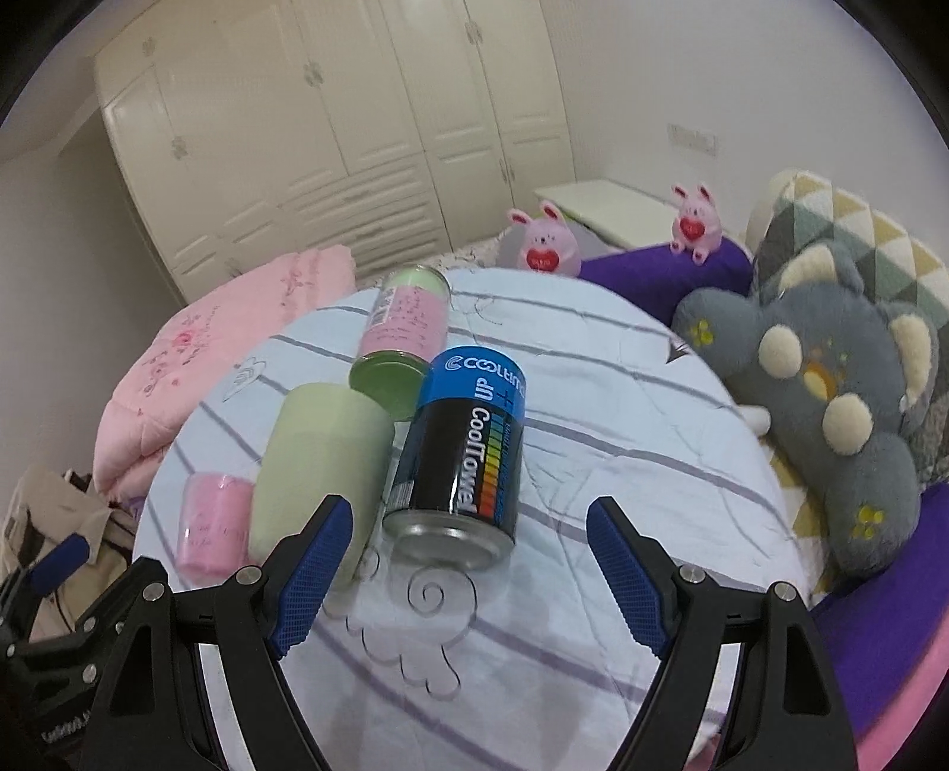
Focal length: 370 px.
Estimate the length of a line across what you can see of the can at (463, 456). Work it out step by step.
Real span ≈ 5.9 cm
Endpoints: (403, 451), (520, 462)
Span in pixels = √((520 − 403)² + (462 − 451)²) = 118 px
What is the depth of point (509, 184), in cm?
171.5
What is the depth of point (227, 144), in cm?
118.3
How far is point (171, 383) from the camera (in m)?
0.762
